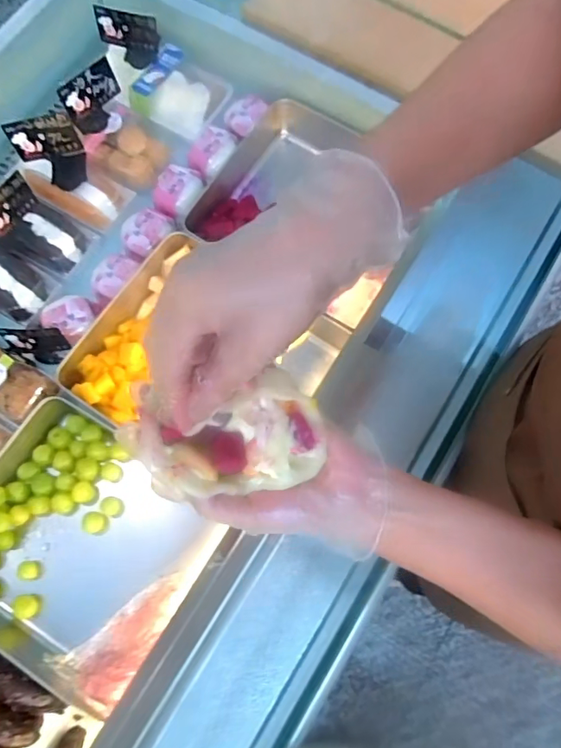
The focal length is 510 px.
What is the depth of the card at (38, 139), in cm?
70.4
